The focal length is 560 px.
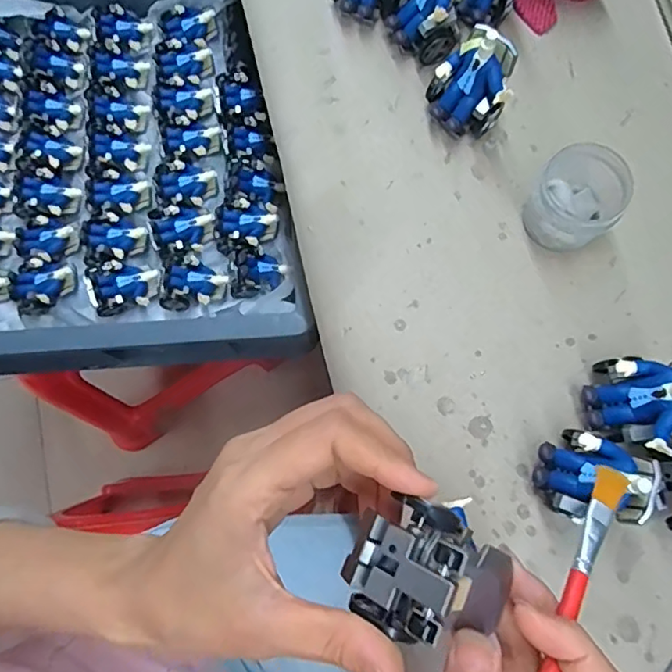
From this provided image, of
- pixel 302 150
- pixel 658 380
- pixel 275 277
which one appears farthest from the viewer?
pixel 275 277

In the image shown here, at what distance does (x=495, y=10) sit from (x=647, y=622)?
1.331 ft

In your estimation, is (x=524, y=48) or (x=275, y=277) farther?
(x=275, y=277)

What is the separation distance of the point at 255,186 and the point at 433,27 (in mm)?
249

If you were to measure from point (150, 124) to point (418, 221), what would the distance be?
0.38 meters

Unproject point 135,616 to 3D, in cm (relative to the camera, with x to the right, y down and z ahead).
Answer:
(-7.8, 10.9, 21.6)

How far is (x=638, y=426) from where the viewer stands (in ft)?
1.00

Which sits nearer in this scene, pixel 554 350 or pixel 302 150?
pixel 554 350

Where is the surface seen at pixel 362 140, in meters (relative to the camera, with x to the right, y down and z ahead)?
(0.019, -0.136, 0.388)

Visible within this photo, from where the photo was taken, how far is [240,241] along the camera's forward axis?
0.54 metres

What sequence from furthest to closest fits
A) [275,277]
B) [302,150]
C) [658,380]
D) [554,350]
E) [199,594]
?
1. [275,277]
2. [302,150]
3. [554,350]
4. [658,380]
5. [199,594]

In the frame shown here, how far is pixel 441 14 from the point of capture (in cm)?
35.3

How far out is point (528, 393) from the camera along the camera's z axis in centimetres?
34.2

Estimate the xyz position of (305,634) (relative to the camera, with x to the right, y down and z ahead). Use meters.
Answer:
(-0.011, 0.101, 0.190)

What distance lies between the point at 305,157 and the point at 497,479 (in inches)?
9.63

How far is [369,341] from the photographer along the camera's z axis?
0.35 meters

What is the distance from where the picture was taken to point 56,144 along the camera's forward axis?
58.3 centimetres

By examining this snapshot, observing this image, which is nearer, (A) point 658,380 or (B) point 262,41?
(A) point 658,380

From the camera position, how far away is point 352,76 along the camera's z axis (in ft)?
1.32

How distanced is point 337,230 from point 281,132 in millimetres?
85

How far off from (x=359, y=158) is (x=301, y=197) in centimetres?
5.0

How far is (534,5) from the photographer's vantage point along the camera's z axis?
0.40m

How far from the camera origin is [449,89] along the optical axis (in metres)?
0.37
